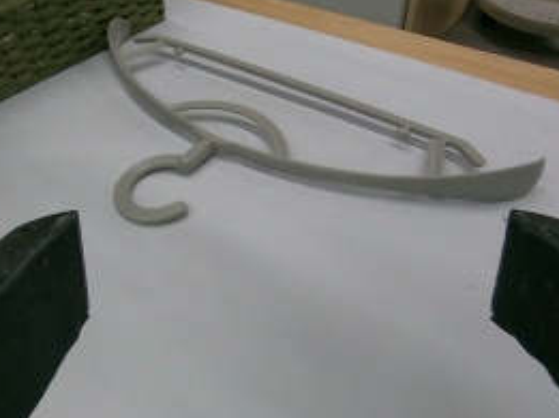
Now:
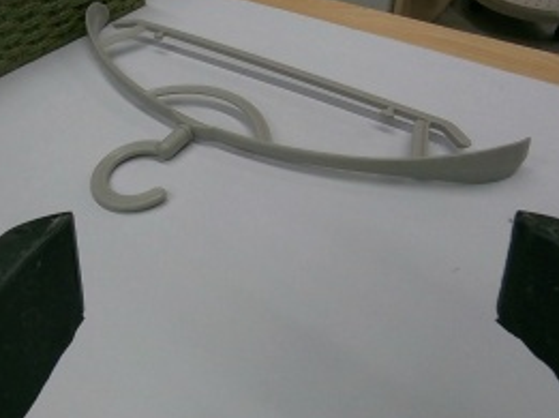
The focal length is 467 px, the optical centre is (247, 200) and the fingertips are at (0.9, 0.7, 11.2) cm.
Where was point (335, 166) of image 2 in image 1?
[353, 183]
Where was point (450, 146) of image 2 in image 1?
[466, 165]
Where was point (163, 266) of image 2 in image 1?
[184, 278]
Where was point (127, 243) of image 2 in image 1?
[149, 255]
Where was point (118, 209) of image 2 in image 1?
[140, 221]
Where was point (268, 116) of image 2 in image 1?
[287, 133]
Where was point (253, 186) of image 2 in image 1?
[272, 202]
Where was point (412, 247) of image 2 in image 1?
[428, 264]
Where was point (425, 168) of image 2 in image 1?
[440, 186]
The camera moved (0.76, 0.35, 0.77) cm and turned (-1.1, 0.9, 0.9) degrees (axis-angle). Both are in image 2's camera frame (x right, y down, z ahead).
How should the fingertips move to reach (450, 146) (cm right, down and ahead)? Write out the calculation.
In image 1: (466, 165)
Lens distortion: small
Corrected for the turn = (466, 165) rotated by (1.1, -0.9, -0.9) degrees = (457, 153)
Shift in x = 457 - 450 = 7 px, too small to triangulate
Depth ≈ 32.0 cm
Right of the camera = (x - centre x) × depth / focal length = (450 - 247) × 32.0 / 467 = 13.9 cm
Down from the camera = (y - centre y) × depth / focal length = (146 - 200) × 32.0 / 467 = -3.7 cm
From the fingertips = (right, down, depth) - fingertips = (13.9, -3.7, 32.0) - (0.9, 0.7, 11.2) = (13.0, -4.4, 20.8) cm
Between the fingers? no
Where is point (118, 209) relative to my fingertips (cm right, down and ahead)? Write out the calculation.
In image 1: (140, 221)
Lens distortion: small
Corrected for the turn = (140, 221) rotated by (1.1, -0.9, -0.9) degrees = (133, 214)
Shift in x = 133 - 118 = 15 px
Pixels from centre = 133 - 247 = -114 px
Depth = (focal length × move right - pixels from centre × move ahead) / shift = (467 × 0.76 - (-114) × 0.77) / 15 = (354.92 - (-87.78)) / 15 = 442.7 / 15 = 29.5 cm
Right of the camera = (x - centre x) × depth / focal length = (118 - 247) × 29.5 / 467 = -8.1 cm
Down from the camera = (y - centre y) × depth / focal length = (209 - 200) × 29.5 / 467 = 0.6 cm
From the fingertips = (right, down, depth) - fingertips = (-8.1, 0.6, 29.5) - (0.9, 0.7, 11.2) = (-9.0, -0.1, 18.3) cm
Between the fingers? no
